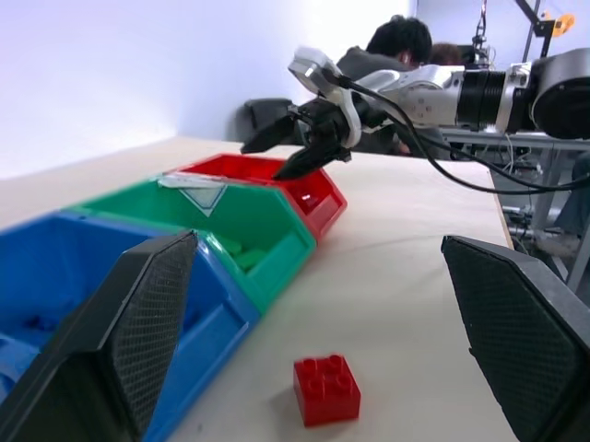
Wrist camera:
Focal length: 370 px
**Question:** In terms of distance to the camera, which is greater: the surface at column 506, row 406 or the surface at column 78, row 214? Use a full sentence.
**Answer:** Of the two, the surface at column 506, row 406 and the surface at column 78, row 214, the farther is the surface at column 78, row 214.

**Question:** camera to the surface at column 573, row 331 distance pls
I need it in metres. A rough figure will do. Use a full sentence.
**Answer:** The z-distance from the camera to the surface at column 573, row 331 is 0.06 meters.

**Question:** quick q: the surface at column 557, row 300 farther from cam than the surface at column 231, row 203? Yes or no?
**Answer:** No

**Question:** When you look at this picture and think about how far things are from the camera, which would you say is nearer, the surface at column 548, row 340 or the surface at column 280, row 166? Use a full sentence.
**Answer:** Between the surface at column 548, row 340 and the surface at column 280, row 166, the one more in the foreground is the surface at column 548, row 340.

